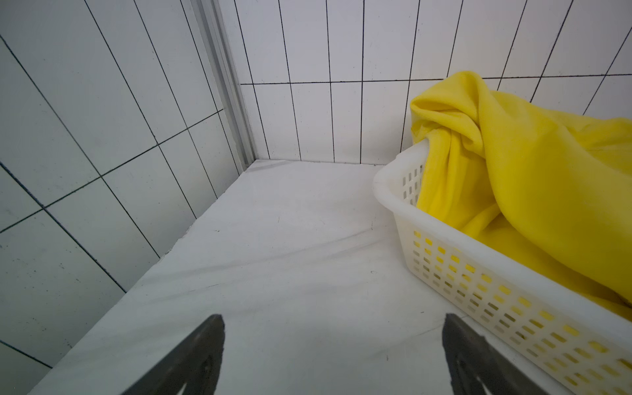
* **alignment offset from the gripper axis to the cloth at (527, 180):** Right 184 mm and up 13 mm
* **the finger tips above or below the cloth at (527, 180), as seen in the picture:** Below
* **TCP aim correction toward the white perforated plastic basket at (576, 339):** Right 139 mm and down 30 mm
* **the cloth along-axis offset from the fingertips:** 118 mm
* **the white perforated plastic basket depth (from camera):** 120 mm
